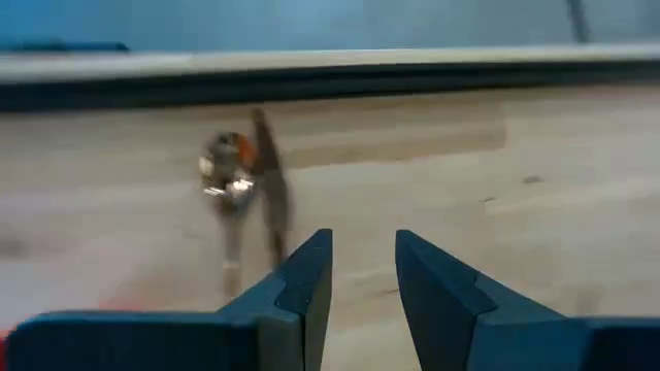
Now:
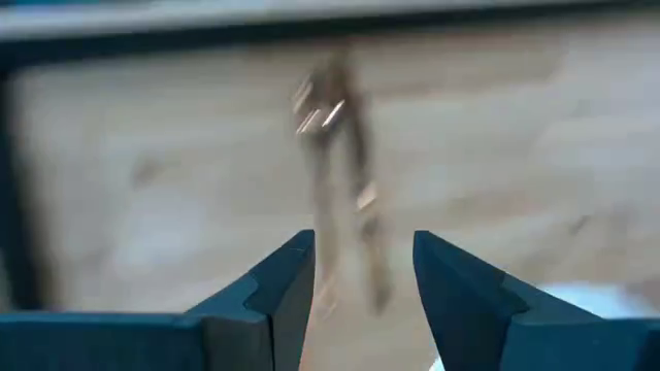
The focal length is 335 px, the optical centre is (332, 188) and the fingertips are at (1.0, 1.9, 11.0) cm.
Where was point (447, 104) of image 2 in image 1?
[378, 170]
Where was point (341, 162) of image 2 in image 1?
[257, 231]
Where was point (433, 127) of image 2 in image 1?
[362, 194]
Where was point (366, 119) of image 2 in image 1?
[286, 183]
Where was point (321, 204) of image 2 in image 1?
[231, 285]
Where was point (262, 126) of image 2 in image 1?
[170, 193]
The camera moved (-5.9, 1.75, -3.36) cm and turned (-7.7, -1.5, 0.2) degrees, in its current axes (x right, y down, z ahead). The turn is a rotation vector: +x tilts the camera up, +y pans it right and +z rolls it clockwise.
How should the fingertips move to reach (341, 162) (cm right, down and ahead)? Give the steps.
In image 1: (257, 231)
Lens distortion: small
With the camera's turn undone = (257, 231) rotated by (7.7, 1.5, -0.2) degrees = (267, 186)
Parallax in x = 267 − 341 = -74 px
Pixels from centre = 267 − 332 = -65 px
Depth = (focal length × move right − pixels from centre × move ahead) / parallax = (335 × (-5.9) − (-65) × (-3.36)) / (-74) = (-1976.5 − 218.4) / (-74) = -2194.9 / (-74) = 29.7 cm
Right of the camera = (x − centre x) × depth / focal length = (341 − 332) × 29.7 / 335 = 0.8 cm
Down from the camera = (y − centre y) × depth / focal length = (162 − 188) × 29.7 / 335 = -2.3 cm
Offset = (right, down, depth) − fingertips = (0.8, -2.3, 29.7) − (1.0, 1.9, 11.0) = (-0.2, -4.2, 18.7) cm
Would closing now pinch that exact spot? no
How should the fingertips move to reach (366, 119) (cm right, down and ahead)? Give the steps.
In image 1: (286, 183)
Lens distortion: small
With the camera's turn undone = (286, 183) rotated by (7.7, 1.5, -0.2) degrees = (294, 138)
Parallax in x = 294 − 366 = -72 px
Pixels from centre = 294 − 332 = -38 px
Depth = (focal length × move right − pixels from centre × move ahead) / parallax = (335 × (-5.9) − (-38) × (-3.36)) / (-72) = (-1976.5 − 127.68) / (-72) = -2104.18 / (-72) = 29.2 cm
Right of the camera = (x − centre x) × depth / focal length = (366 − 332) × 29.2 / 335 = 3.0 cm
Down from the camera = (y − centre y) × depth / focal length = (119 − 188) × 29.2 / 335 = -6.0 cm
Offset = (right, down, depth) − fingertips = (3.0, -6.0, 29.2) − (1.0, 1.9, 11.0) = (2.0, -7.9, 18.2) cm
Would closing now pinch that exact spot? no
